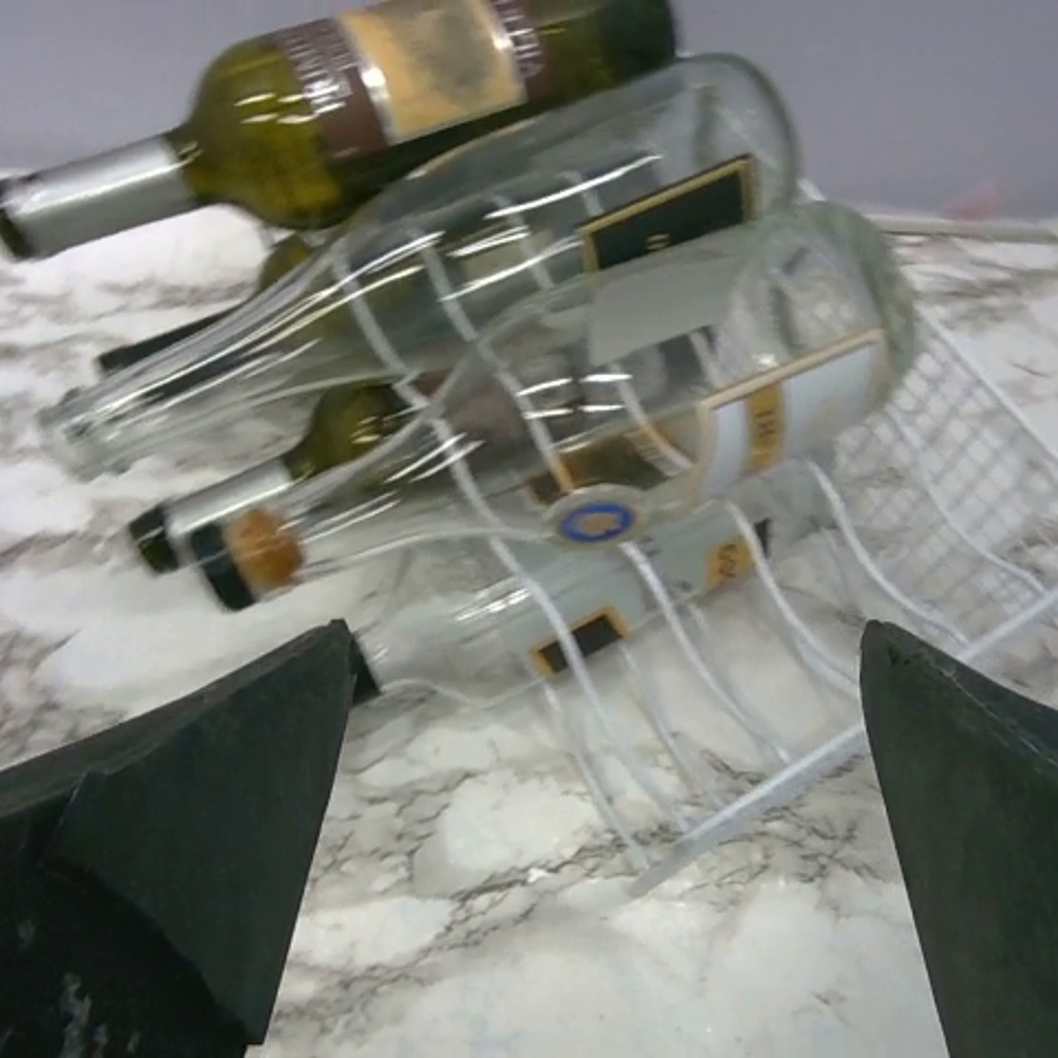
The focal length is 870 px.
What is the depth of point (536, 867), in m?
0.38
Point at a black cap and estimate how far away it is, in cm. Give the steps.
Pixel: (206, 541)
Edge pixels: (201, 529), (239, 608)
Size in pixels = √((239 − 201)² + (608 − 529)²) = 88 px
Real size ≈ 2.6 cm
Distance = focal length × real size ÷ size in pixels = 870 × 2.6 ÷ 88 = 25.7 cm
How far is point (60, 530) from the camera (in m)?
0.42
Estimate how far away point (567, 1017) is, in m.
0.35
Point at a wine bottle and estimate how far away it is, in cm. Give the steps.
Pixel: (613, 351)
Edge pixels: (217, 593), (897, 267)
Size in pixels = √((897 − 217)² + (593 − 267)²) = 754 px
Real size ≈ 25.2 cm
Distance = focal length × real size ÷ size in pixels = 870 × 25.2 ÷ 754 = 29.1 cm
